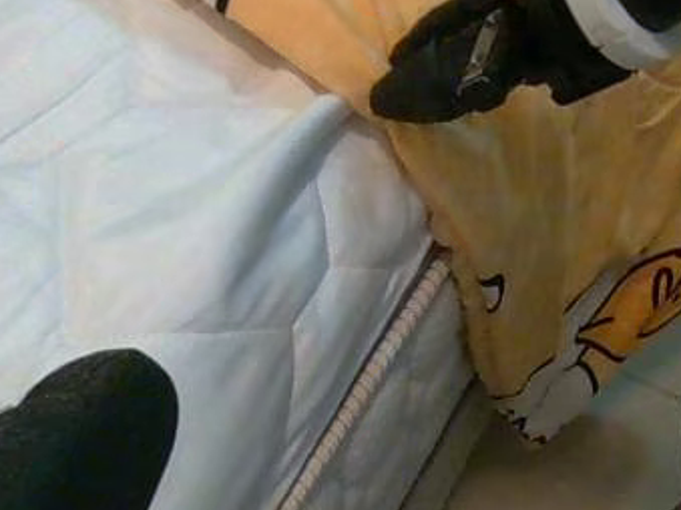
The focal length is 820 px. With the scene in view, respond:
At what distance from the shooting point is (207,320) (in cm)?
29.0

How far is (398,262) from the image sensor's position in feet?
1.209

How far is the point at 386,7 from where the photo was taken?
33.8 centimetres

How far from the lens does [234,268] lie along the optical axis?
301 millimetres

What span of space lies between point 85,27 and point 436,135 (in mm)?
154

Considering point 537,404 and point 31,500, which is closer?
point 31,500

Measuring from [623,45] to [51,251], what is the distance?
0.200m

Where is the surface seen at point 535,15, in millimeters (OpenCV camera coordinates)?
(59, -72, 251)

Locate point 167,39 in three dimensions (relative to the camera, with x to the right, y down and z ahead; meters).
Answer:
(-0.072, -0.089, 0.350)

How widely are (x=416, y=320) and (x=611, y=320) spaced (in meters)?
0.328

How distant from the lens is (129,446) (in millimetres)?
86

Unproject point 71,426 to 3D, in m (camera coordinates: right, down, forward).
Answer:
(-0.025, 0.016, 0.076)

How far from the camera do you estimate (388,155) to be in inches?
14.01

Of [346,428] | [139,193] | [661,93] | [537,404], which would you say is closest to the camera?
[139,193]

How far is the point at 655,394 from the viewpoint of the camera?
34.89 inches

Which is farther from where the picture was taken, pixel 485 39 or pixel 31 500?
pixel 485 39

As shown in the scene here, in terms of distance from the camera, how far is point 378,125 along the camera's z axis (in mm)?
350

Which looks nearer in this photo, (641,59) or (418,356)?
(641,59)

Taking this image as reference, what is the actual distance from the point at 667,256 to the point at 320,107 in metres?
0.414

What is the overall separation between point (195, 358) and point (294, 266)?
5.7 cm

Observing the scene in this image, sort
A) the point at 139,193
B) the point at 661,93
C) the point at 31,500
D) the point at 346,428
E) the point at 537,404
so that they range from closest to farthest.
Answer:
the point at 31,500 < the point at 139,193 < the point at 346,428 < the point at 661,93 < the point at 537,404

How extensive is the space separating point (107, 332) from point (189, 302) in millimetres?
30

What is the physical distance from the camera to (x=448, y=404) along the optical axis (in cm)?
50.0
